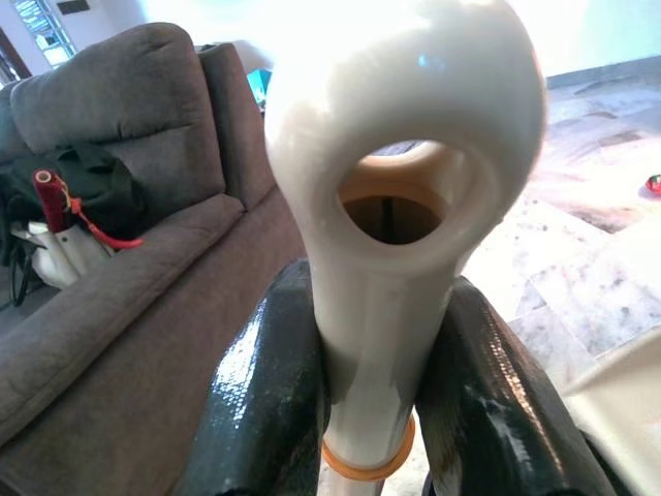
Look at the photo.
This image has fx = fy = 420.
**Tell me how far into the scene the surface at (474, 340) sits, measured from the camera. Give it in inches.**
2.6 in

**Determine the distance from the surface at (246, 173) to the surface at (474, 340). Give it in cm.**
101.2 cm

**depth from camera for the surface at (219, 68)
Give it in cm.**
97.6 cm

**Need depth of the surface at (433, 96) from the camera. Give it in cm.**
5.7 cm

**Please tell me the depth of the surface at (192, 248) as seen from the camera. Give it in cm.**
88.3 cm

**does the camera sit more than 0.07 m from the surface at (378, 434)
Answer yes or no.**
Yes

